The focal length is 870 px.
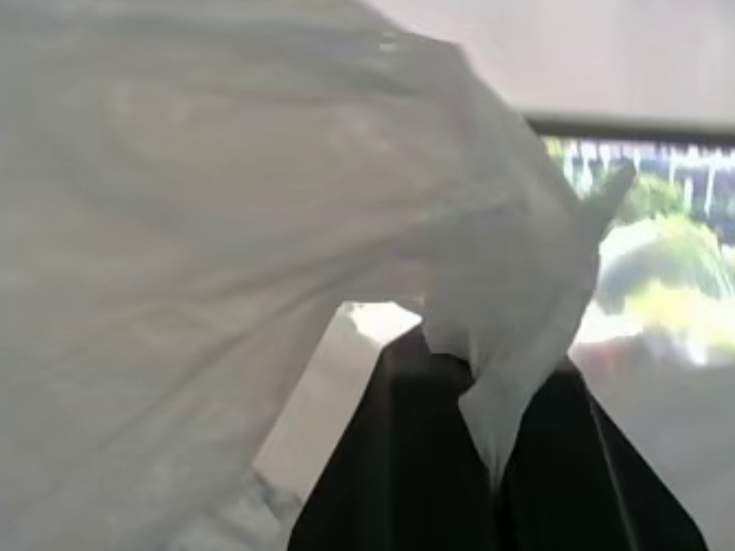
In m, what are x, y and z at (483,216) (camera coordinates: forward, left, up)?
(0.086, -0.012, 0.006)

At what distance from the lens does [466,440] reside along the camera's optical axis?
71 mm

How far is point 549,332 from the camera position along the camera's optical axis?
0.234 ft

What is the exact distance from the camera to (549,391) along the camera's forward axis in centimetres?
7.1

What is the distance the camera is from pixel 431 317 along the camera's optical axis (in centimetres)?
8.0

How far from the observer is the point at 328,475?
0.215 feet

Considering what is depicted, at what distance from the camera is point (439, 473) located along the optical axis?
0.068 meters

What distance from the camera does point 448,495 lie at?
0.067 metres

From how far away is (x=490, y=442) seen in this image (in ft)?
0.230

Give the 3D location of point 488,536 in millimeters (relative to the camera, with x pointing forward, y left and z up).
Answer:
(64, -9, -20)

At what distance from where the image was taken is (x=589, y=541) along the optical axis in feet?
0.205

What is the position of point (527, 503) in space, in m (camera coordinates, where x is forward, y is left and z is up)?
(0.065, -0.012, -0.017)
